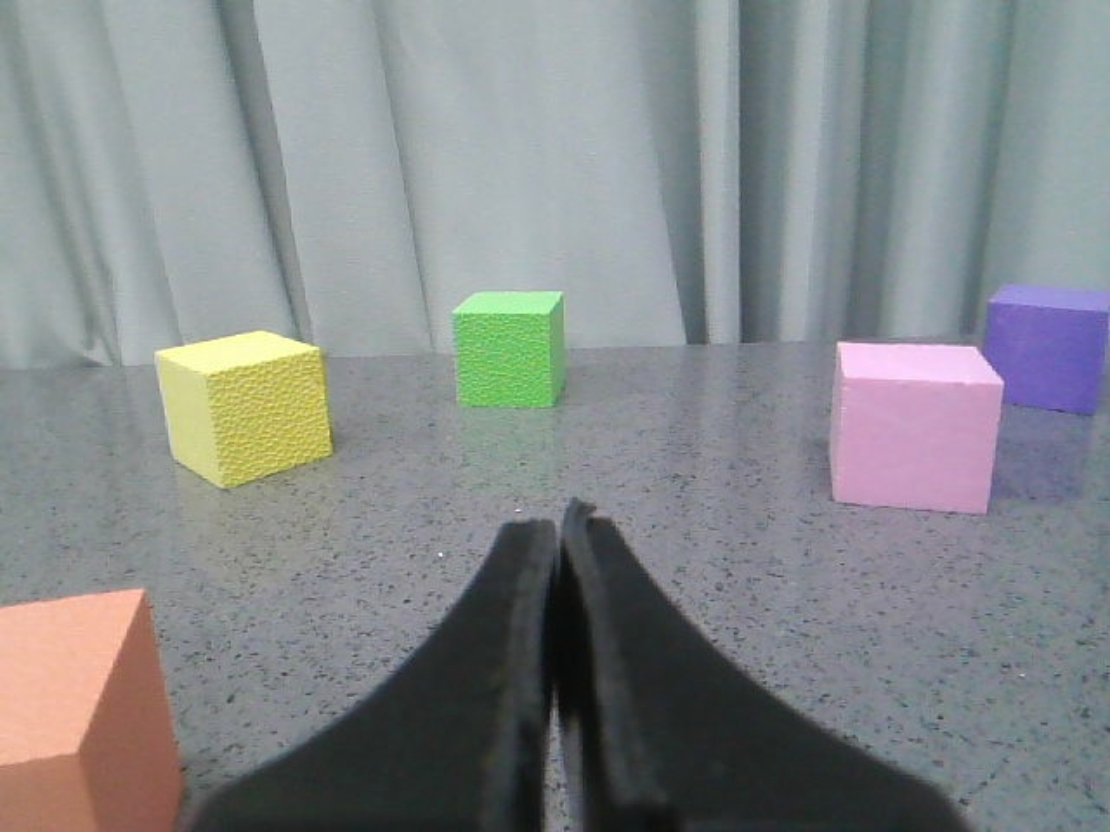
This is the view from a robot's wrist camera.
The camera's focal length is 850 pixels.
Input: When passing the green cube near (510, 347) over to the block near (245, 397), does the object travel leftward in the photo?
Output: yes
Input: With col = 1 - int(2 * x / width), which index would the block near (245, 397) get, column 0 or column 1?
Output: column 1
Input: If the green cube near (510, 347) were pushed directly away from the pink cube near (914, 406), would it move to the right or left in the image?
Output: left
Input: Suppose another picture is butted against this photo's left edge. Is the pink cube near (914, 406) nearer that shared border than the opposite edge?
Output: no
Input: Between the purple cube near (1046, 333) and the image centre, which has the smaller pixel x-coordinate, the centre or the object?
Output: the centre
